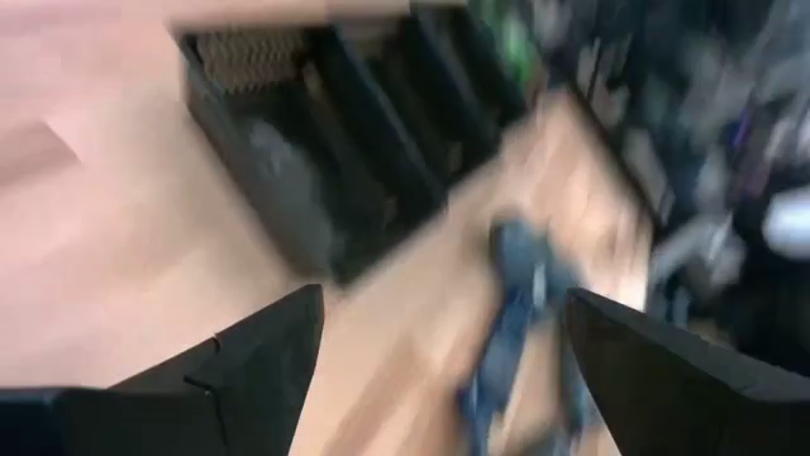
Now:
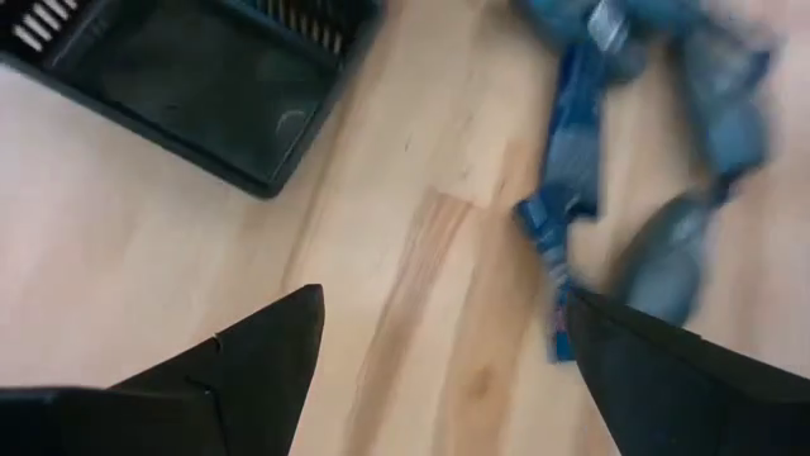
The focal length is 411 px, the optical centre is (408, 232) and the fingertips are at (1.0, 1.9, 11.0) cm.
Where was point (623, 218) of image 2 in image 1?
[512, 430]
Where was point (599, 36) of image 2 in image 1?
[536, 287]
